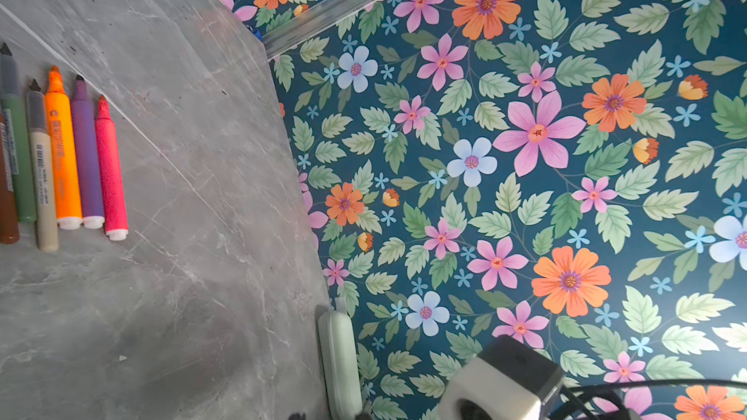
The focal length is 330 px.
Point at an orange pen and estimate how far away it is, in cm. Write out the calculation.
Pixel: (57, 101)
Edges: (52, 66), (71, 229)
Size in the image = sqrt((71 - 52)^2 + (229 - 66)^2) = 164 px
Real size ≈ 12.3 cm
Depth = focal length * real size / size in the image = 330 * 12.3 / 164 = 24.8 cm
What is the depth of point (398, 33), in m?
0.665
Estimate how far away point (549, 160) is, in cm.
59.2
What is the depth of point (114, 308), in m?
0.260
